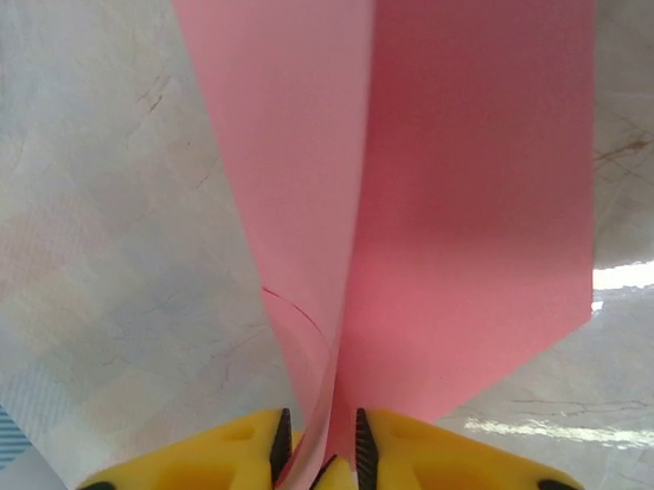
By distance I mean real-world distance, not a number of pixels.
Question: Please compute the straight-line distance between the point at 281,208 and the point at 385,290.
Answer: 1.5 inches

Question: Who's farther from the camera here, the point at 385,290 or the point at 45,386?
Answer: the point at 45,386

Question: what depth is the point at 513,142 at
Answer: 3.7 inches

Question: The point at 281,208 or the point at 348,104, farther from camera?
Answer: the point at 281,208

Question: depth of the point at 399,425
Answer: 3.1 inches

Question: How far into the scene is the point at 462,127, counting from the camera?
Answer: 3.9 inches

Question: Find the real distance, not the image one, between the point at 45,386 and the point at 399,425.
Answer: 15.5 inches

